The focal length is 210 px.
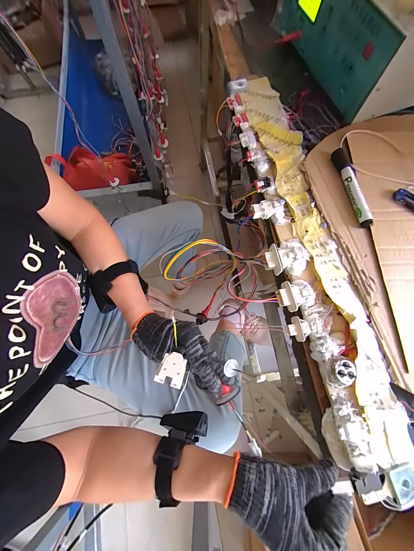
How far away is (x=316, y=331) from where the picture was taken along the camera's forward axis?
27.3 cm

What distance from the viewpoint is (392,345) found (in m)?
0.276

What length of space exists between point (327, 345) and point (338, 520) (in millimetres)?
171

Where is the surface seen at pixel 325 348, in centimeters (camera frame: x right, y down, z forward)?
(15.0, 9.3, 26.4)

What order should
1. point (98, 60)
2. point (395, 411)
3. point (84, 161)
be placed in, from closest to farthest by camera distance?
point (395, 411) < point (84, 161) < point (98, 60)

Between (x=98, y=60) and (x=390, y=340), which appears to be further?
(x=98, y=60)

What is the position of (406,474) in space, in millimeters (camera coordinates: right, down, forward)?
(231, 230, 240)

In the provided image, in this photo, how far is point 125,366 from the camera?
43.8cm

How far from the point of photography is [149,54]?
0.706 m

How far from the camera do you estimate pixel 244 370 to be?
3.197ft

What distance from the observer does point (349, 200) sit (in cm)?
33.3

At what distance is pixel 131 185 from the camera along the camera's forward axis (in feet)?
2.783

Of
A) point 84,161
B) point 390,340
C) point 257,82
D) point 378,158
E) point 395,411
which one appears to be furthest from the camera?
point 84,161

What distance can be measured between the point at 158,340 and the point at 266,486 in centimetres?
20.0

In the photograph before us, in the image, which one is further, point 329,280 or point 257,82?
point 257,82

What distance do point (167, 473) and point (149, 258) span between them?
0.484m

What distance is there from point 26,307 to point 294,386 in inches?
18.73

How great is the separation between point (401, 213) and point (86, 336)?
0.597m

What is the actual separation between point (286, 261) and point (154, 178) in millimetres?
690

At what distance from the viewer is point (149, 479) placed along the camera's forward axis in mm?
255

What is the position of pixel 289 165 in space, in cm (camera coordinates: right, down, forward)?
(14.1, -18.8, 35.5)

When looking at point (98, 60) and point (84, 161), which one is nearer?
point (84, 161)

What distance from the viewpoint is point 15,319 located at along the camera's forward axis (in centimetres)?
21.4
